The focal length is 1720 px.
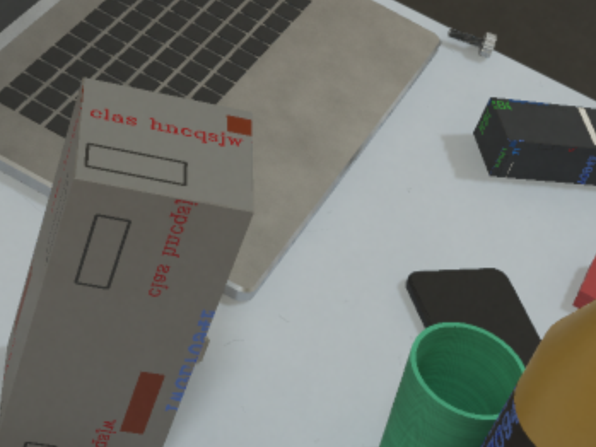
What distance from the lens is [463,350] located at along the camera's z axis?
38.11 inches

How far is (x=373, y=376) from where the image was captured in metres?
1.05

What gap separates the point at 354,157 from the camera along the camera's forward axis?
117.4cm

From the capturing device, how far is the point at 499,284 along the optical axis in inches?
44.40

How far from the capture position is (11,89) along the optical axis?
44.00 inches

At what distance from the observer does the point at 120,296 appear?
85.2cm

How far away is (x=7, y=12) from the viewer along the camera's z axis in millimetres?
1150

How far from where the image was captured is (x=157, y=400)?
907 millimetres

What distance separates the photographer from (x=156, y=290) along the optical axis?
0.85 meters
